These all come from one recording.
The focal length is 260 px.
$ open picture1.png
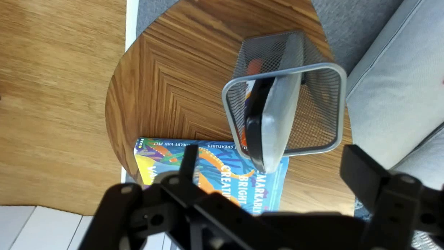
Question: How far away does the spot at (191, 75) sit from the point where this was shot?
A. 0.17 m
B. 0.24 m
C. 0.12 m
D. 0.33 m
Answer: D.

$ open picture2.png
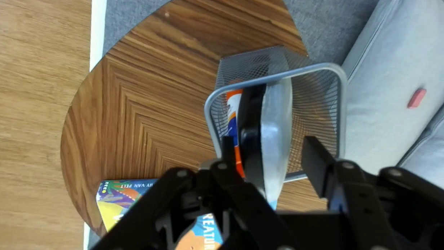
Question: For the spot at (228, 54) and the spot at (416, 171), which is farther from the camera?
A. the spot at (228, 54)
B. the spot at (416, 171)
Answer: B.

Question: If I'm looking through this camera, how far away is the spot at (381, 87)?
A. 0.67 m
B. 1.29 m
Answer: A.

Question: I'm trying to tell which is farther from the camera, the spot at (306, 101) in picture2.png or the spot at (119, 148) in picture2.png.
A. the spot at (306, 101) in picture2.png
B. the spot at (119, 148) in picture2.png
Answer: B.

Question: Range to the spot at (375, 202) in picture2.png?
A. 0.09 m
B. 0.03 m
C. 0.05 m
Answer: A.

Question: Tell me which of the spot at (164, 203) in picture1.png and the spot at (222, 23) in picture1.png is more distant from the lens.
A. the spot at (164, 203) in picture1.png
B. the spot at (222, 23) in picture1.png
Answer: B.

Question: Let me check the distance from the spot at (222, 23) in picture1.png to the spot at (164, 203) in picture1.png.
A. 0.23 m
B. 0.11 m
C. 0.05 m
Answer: A.

